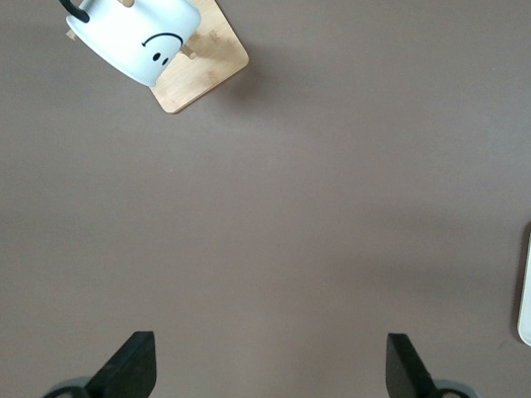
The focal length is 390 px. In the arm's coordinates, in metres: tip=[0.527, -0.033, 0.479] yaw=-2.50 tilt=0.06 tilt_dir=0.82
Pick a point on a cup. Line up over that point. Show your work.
Cup: pixel (136, 20)
Going straight down, the gripper lands at: (307, 214)
Error right in the image: about -0.137 m
Error up in the image: about 0.208 m
Image right, in the arm's axes = (cos(yaw), sin(yaw)) = (cos(-2.50), sin(-2.50)) = (-0.801, -0.598)
Image up, in the arm's axes = (-sin(yaw), cos(yaw)) = (0.598, -0.801)
Move = error right * image right + error up * image up = -0.137 * (-0.801, -0.598) + 0.208 * (0.598, -0.801) = (0.234, -0.085) m
Goal = tip + move = (0.527, -0.033) + (0.234, -0.085) = (0.761, -0.118) m
Distance to move = sqrt(0.234^2 + (-0.085)^2) = 0.249 m
Lined up before moving (within 0.02 m)? 0.249 >= 0.02, so no
